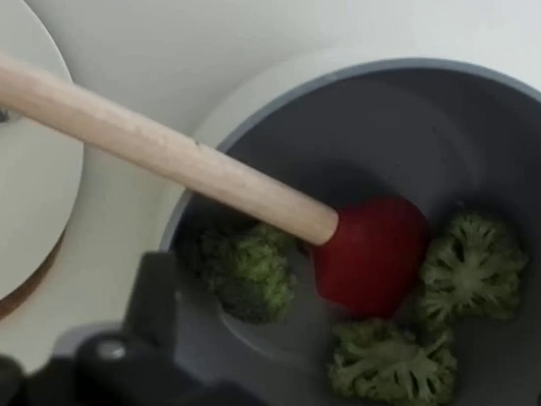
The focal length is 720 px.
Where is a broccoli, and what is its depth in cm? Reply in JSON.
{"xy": [391, 371], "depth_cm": 38.4}
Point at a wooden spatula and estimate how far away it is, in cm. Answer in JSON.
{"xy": [365, 238], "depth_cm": 33.7}
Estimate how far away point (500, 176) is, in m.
0.38
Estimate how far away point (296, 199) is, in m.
0.29
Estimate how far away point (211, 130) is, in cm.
31.5
